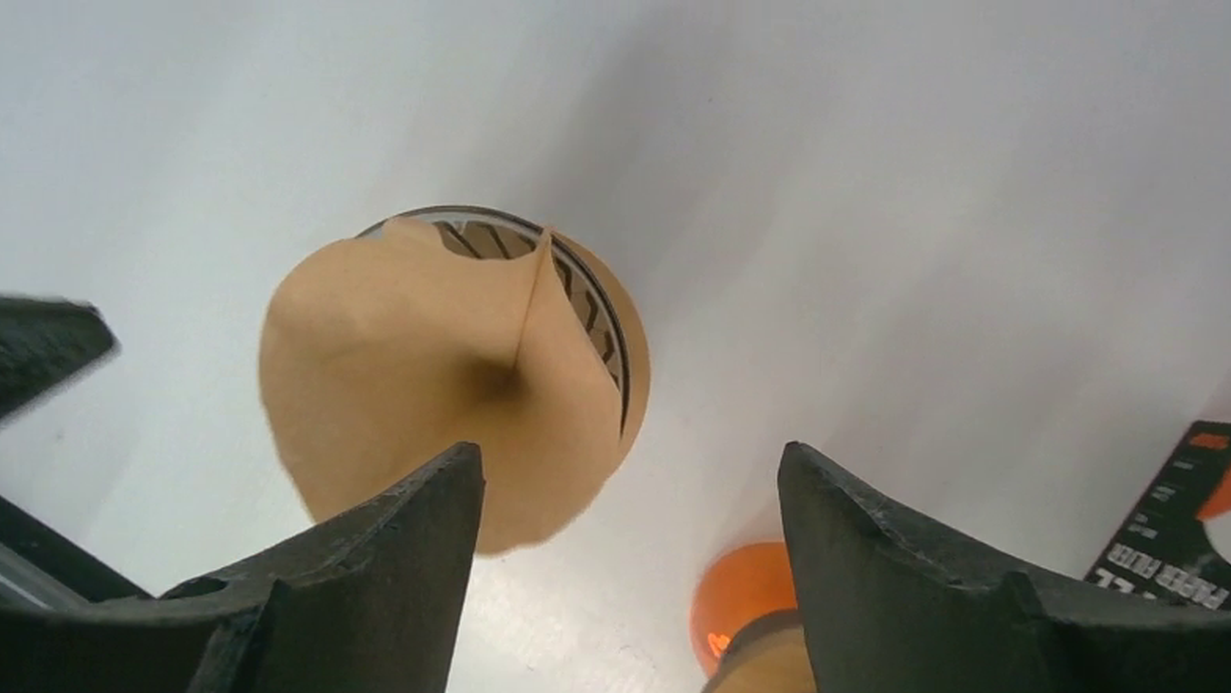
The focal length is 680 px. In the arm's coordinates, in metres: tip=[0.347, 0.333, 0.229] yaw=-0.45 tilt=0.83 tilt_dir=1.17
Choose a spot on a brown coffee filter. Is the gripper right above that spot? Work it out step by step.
Brown coffee filter: pixel (445, 326)
Where the gripper would land: (650, 394)
Gap right in the image ≈ -0.067 m
Gap up in the image ≈ 0.029 m
Image right, in the arm's axes = (cos(yaw), sin(yaw)) = (cos(-0.45), sin(-0.45)) = (0.900, -0.435)
Image up, in the arm's axes = (-sin(yaw), cos(yaw)) = (0.435, 0.900)
Move = gap right × image right + gap up × image up = -0.067 × (0.900, -0.435) + 0.029 × (0.435, 0.900) = (-0.048, 0.055) m
New position = tip + move = (0.347, 0.333) + (-0.048, 0.055) = (0.299, 0.388) m
Length of the move = √((-0.048)² + 0.055²) = 0.073 m
Lined up (within 0.02 m)? 0.073 ≥ 0.02, so no
